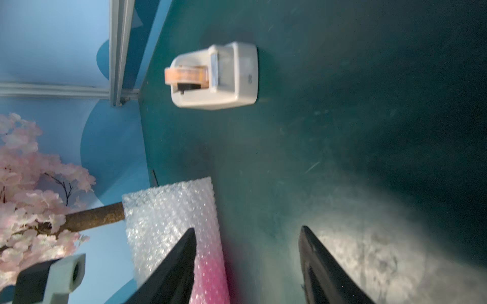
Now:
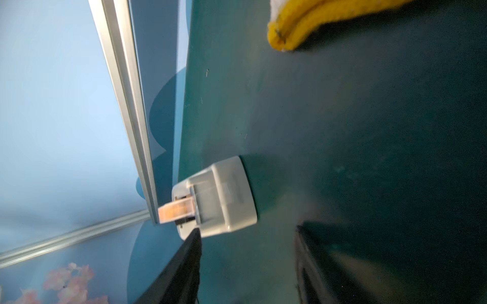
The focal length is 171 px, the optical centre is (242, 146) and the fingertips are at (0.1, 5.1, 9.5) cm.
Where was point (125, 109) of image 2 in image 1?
out of view
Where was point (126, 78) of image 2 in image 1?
out of view
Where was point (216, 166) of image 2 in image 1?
[237, 45]
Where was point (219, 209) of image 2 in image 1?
[232, 79]
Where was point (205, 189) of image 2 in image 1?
[226, 59]
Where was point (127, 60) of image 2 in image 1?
out of view
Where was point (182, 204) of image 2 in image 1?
[189, 71]
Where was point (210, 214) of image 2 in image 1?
[225, 81]
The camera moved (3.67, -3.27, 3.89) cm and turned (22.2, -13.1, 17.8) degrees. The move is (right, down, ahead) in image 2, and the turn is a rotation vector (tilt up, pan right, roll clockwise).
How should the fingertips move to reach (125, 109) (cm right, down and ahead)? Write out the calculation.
Same point in image 1: out of view, so can't triangulate
Estimated depth ≈ 24.4 cm
Right of the camera ≈ -16.8 cm
Down from the camera ≈ -5.0 cm
Offset = (right, down, depth) - fingertips = (-16.8, -5.0, 24.4) - (0.1, 5.1, 9.5) = (-16.9, -10.1, 14.9) cm
Would the fingertips close on that exact spot? no
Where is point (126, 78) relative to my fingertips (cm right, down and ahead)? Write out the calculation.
Same point in image 1: out of view, so can't triangulate
Estimated depth ≈ 21.8 cm
Right of the camera ≈ -14.8 cm
Down from the camera ≈ -8.1 cm
Offset = (right, down, depth) - fingertips = (-14.8, -8.1, 21.8) - (0.1, 5.1, 9.5) = (-14.9, -13.2, 12.3) cm
Would the fingertips close on that exact spot? no
